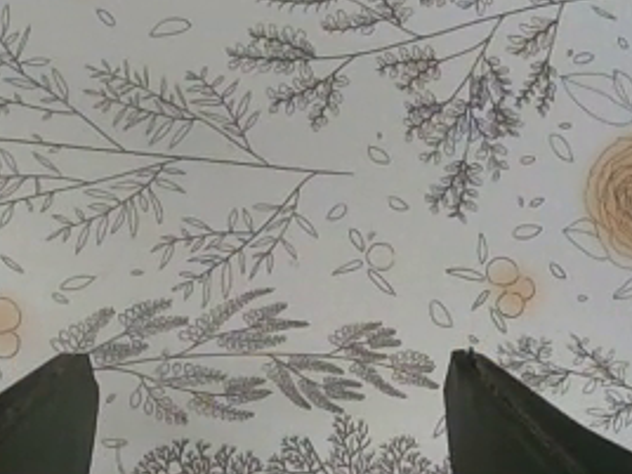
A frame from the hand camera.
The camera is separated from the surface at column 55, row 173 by 251 mm.
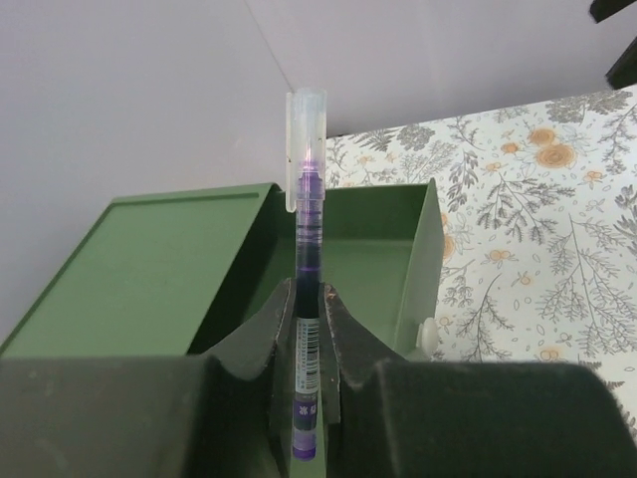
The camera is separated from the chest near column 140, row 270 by 294 mm.
